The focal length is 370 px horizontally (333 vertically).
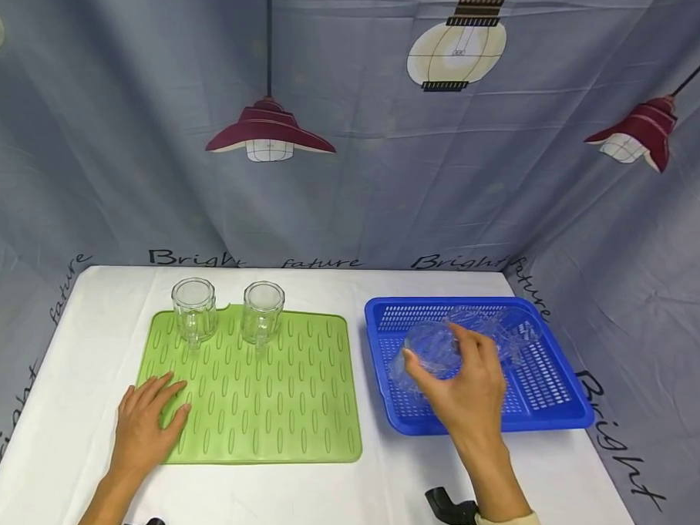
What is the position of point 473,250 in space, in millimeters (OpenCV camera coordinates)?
(276, -29, 884)

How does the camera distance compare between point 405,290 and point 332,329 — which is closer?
point 332,329

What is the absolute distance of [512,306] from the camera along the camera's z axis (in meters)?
0.76

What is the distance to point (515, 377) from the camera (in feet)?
2.55

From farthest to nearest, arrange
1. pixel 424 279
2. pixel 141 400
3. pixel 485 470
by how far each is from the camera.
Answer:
pixel 424 279 → pixel 141 400 → pixel 485 470

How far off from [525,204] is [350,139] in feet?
1.34

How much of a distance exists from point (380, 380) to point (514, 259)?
53.5 centimetres

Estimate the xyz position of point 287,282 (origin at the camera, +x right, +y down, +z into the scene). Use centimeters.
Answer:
(-14.7, 5.3, 85.2)

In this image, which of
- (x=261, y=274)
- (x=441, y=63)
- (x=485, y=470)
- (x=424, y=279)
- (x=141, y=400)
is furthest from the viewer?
(x=424, y=279)

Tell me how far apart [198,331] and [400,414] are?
1.296ft

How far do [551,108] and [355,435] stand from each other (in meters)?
0.66

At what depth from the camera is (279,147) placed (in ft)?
1.88

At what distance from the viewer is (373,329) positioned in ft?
2.24

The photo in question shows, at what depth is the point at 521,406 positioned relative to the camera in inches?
29.61

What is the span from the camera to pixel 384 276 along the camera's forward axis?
93.2 cm

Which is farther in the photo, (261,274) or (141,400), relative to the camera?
(261,274)

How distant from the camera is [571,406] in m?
0.69

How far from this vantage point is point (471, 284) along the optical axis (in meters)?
0.94

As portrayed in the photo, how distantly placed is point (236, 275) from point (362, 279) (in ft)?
1.00

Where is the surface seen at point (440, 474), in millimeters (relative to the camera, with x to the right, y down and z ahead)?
(147, 390, 636)

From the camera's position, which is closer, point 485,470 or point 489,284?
point 485,470

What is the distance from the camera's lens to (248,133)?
533 millimetres

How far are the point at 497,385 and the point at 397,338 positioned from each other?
0.23 m
